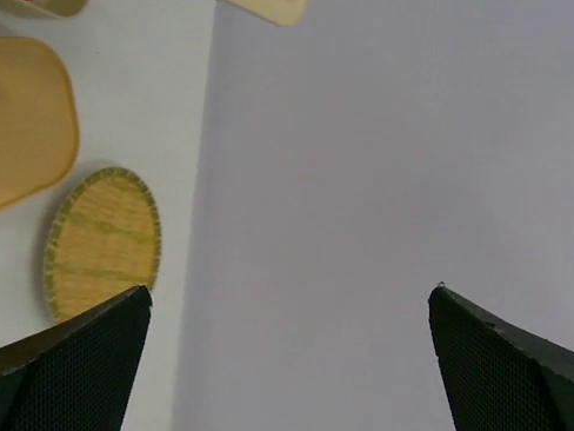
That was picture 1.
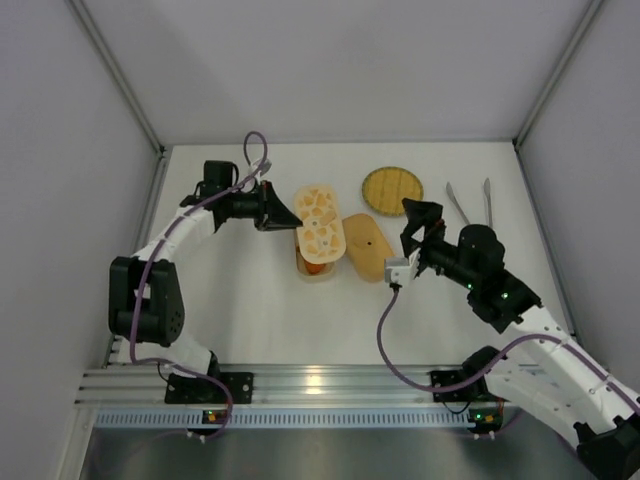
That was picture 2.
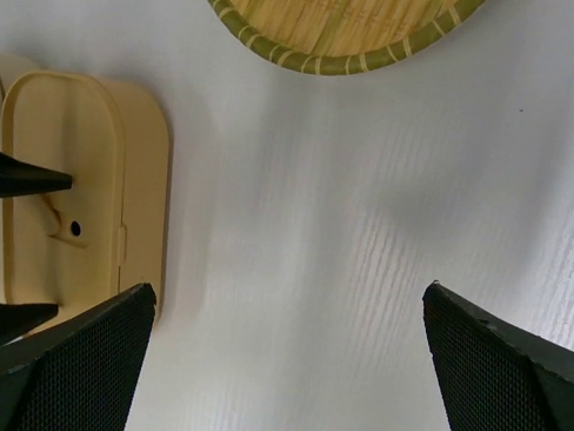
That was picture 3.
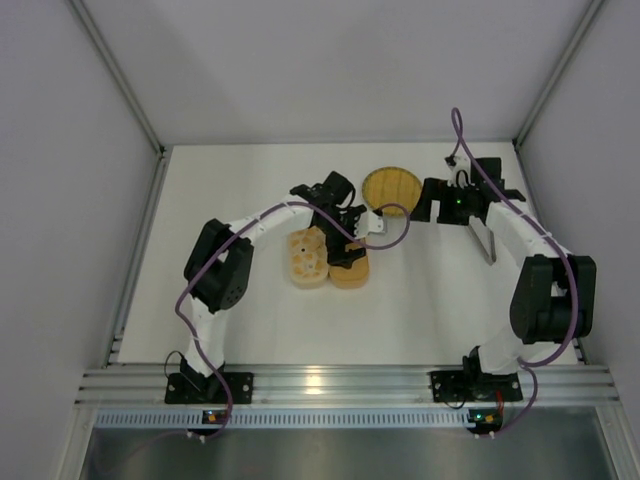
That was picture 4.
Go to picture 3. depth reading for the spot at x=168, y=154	30.3 centimetres
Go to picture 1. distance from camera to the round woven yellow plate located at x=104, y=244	46.8 centimetres
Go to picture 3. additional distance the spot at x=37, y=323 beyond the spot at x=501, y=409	19.4 centimetres
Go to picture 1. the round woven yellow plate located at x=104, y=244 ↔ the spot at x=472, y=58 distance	49.3 centimetres
